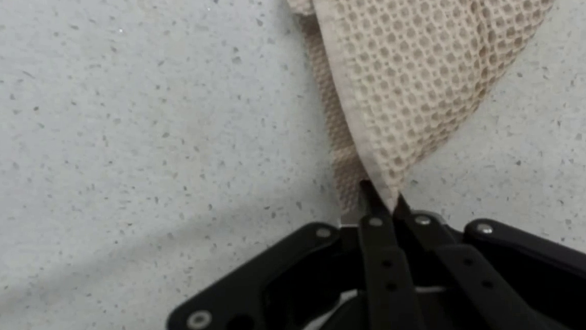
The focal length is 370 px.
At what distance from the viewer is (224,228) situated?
194mm

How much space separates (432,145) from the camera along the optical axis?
0.520 feet

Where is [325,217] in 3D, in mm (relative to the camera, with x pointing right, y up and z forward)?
(16, -26, 187)

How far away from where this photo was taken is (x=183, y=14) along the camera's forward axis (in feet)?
0.558

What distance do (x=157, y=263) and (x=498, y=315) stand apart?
172 mm

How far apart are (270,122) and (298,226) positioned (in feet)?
0.178

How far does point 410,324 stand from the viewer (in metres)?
0.073

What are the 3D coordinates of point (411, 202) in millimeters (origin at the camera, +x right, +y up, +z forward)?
(58, -18, 180)

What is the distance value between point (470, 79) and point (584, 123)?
6.2 centimetres

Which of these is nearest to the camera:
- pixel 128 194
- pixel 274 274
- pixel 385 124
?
pixel 274 274

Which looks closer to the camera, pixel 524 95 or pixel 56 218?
pixel 524 95

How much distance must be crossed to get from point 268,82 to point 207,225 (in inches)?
3.11

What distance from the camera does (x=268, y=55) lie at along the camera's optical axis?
0.561ft

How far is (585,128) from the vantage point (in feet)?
0.540

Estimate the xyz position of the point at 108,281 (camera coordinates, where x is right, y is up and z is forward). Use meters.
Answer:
(-0.099, -0.063, 0.207)

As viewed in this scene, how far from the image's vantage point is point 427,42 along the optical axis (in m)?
0.152

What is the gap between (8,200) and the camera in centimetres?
20.1

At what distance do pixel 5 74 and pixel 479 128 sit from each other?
0.224 meters

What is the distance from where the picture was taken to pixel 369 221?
0.123 metres

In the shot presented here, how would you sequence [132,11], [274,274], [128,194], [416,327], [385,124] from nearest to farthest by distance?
1. [416,327]
2. [274,274]
3. [385,124]
4. [132,11]
5. [128,194]

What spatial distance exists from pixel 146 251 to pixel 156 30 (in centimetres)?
11.1

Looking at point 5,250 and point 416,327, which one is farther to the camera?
point 5,250

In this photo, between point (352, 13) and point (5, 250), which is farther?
point (5, 250)
